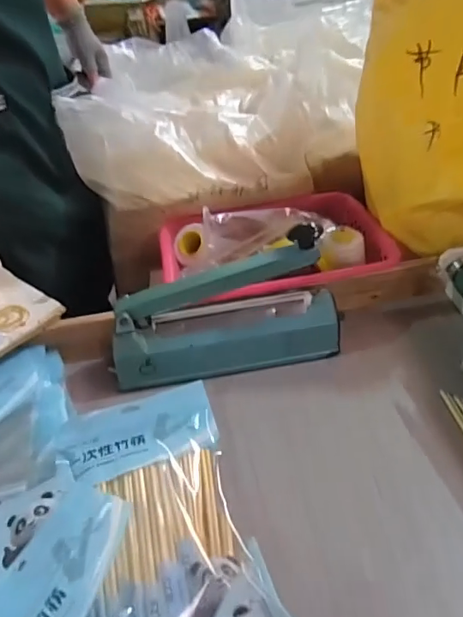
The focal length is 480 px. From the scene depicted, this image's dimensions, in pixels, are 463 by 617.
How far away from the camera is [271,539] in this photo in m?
0.492

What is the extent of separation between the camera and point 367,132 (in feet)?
2.500

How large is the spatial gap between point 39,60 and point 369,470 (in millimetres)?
737

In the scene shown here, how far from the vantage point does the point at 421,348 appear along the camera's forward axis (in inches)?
26.08

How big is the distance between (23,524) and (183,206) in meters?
0.546

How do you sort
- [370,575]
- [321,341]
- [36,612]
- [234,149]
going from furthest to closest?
[234,149], [321,341], [370,575], [36,612]

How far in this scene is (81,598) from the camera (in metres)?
0.415

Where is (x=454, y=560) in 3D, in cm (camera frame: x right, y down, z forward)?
(21.1, 23.8, 45.8)

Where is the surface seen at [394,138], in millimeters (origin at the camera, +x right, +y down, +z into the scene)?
(235, -245, 697)

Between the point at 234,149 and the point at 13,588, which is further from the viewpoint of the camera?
the point at 234,149

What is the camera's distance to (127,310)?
61.5 centimetres

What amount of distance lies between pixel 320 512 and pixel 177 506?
15.1 centimetres

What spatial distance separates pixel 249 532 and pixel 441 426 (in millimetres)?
262

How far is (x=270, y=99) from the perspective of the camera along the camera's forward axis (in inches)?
34.98

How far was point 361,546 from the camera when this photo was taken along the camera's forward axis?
18.88 inches

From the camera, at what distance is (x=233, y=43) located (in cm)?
123.6

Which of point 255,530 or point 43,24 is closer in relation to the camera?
point 255,530

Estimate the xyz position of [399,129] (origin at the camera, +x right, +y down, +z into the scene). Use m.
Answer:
(0.236, -0.252, 0.681)

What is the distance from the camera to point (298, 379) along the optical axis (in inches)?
25.58

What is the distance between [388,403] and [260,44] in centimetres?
100.3

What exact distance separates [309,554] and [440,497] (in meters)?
0.151

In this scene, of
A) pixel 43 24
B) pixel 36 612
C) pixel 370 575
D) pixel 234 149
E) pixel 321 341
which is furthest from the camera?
pixel 234 149

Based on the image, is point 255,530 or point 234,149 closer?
point 255,530
